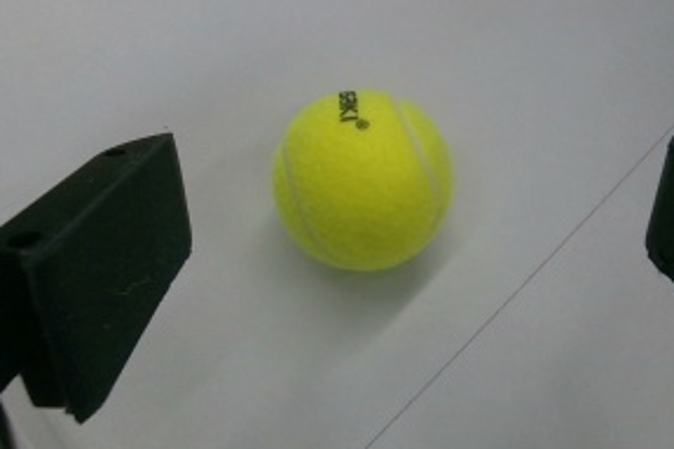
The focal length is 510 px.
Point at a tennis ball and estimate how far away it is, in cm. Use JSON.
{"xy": [363, 181], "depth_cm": 15.9}
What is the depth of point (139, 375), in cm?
18.0
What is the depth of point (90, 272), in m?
0.066
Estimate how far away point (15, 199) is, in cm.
20.3
